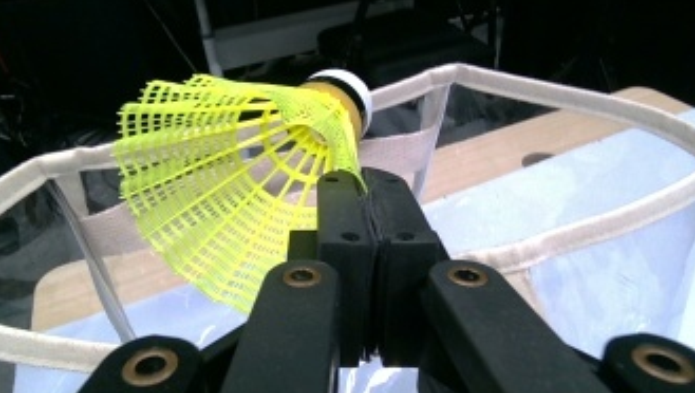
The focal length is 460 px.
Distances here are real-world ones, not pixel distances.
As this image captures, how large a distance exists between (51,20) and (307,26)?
0.845m

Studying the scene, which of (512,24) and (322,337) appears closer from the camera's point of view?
(322,337)

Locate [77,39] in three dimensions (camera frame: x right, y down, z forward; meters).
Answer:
(-0.919, -0.535, 1.521)

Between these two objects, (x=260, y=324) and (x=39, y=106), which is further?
(x=39, y=106)

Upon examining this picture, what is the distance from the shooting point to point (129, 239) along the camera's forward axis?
21.4 cm

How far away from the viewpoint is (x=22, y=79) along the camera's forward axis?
1568 mm

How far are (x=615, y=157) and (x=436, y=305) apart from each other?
1.670 feet

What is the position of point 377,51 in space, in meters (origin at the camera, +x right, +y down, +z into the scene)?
(0.079, -0.395, 1.266)

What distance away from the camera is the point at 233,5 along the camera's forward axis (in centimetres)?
156.1

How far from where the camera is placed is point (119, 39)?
154.0 cm

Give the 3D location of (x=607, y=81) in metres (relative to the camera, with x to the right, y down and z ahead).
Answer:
(0.788, -0.349, 1.430)

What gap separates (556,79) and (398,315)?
1578 mm

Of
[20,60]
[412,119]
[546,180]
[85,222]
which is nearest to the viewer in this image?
[85,222]

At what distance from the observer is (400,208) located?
3.85 inches

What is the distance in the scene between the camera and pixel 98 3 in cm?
146.4

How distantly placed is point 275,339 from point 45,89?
6.383 ft

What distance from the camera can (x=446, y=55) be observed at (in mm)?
1263

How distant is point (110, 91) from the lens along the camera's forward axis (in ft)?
5.411

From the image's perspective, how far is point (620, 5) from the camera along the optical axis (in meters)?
1.303

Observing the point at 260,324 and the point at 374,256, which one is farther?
the point at 374,256

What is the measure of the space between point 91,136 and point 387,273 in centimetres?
200.8

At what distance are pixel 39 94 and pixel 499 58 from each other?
62.90 inches

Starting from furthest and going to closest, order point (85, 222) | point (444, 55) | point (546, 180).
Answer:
point (444, 55) → point (546, 180) → point (85, 222)
